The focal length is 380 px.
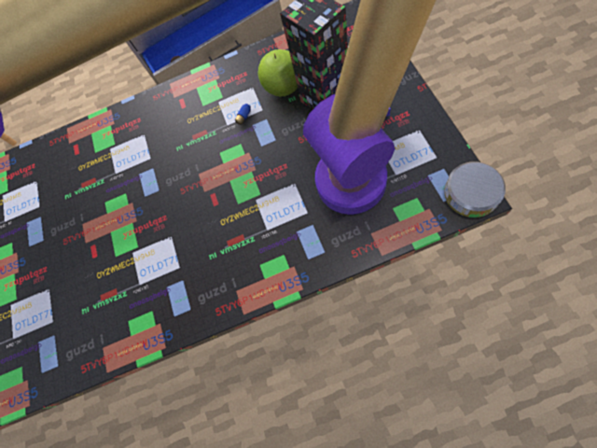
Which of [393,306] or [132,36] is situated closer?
[132,36]

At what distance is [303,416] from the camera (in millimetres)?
1207

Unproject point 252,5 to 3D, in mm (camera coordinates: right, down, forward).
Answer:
(-199, -943, 1651)

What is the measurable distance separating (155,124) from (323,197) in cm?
40.2

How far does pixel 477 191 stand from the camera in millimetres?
590

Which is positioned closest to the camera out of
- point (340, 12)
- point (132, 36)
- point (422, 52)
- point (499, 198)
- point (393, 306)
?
point (132, 36)

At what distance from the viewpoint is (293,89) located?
724 millimetres

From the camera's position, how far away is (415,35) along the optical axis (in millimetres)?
378

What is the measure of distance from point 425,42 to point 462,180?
1.29m

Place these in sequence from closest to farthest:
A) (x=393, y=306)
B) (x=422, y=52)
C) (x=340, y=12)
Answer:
(x=340, y=12) → (x=393, y=306) → (x=422, y=52)

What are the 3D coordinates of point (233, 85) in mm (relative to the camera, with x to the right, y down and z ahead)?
(-134, -286, 790)

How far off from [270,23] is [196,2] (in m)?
1.39

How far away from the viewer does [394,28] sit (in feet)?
1.20

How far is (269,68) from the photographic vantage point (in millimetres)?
696

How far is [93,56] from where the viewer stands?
1.138ft

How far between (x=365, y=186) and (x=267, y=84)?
274 mm

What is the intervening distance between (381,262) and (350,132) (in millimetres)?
228

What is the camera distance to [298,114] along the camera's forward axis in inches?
29.07

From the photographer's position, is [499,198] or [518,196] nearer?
[499,198]

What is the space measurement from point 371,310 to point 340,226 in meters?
0.72

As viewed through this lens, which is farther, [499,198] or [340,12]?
[499,198]

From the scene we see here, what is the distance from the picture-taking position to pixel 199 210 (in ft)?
2.29

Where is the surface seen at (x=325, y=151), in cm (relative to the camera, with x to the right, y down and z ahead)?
(3.6, -9.9, 52.2)
